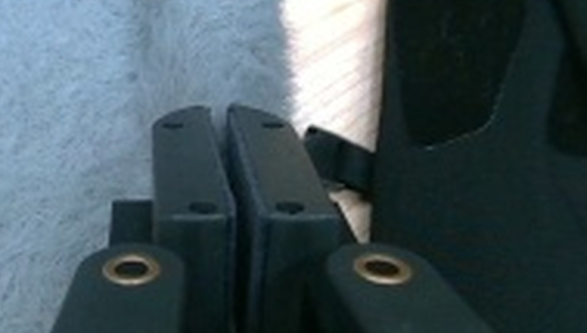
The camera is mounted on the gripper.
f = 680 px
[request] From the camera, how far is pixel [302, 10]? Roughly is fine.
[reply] About 185 mm
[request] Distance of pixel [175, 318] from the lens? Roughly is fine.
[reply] About 66 mm
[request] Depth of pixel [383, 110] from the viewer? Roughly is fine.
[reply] About 165 mm
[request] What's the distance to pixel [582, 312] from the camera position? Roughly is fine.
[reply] About 140 mm
